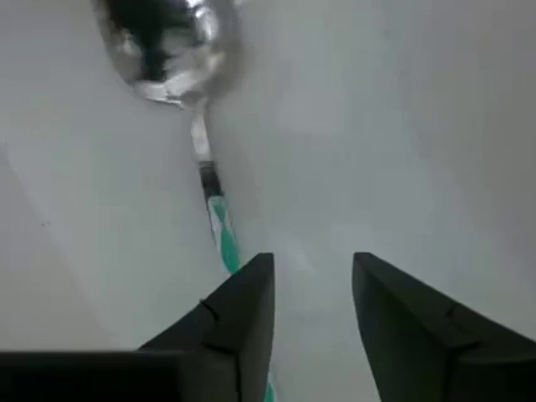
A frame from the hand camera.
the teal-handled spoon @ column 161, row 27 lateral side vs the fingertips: left
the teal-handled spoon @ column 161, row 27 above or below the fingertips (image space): above
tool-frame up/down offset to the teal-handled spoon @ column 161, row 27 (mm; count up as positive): 61
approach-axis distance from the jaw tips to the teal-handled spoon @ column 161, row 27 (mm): 23
